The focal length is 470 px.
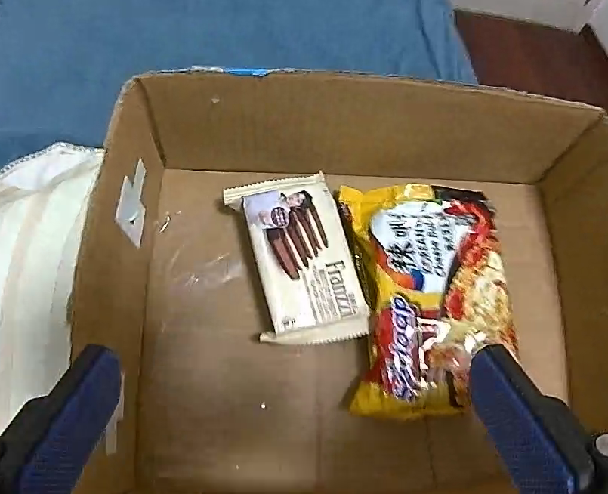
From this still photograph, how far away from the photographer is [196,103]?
0.895 feet

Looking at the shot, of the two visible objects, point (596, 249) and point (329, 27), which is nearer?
point (596, 249)

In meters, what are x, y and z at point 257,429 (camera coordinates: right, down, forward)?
(-0.029, 0.118, 0.283)

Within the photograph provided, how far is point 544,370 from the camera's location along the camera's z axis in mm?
307

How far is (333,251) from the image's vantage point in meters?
0.300

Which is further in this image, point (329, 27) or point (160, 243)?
point (329, 27)

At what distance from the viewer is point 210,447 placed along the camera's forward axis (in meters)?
0.274

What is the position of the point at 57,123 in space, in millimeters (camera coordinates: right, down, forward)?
(-440, -215, 725)

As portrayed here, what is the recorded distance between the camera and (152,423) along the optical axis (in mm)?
274

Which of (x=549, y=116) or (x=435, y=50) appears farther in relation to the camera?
(x=435, y=50)

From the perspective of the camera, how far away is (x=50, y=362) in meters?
0.272

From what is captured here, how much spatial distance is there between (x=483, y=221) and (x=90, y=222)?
9.97 inches

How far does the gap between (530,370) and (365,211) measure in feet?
0.564

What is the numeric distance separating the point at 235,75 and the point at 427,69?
68.9 centimetres

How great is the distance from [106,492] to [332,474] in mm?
142

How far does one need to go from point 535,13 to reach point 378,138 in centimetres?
192.4

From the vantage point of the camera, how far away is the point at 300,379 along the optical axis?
29.7cm

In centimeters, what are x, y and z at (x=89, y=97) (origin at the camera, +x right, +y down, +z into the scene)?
(-39.2, -26.8, 75.1)

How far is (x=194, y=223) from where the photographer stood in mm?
323

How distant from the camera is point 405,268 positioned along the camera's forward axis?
11.68 inches

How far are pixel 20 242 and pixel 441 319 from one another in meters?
0.296
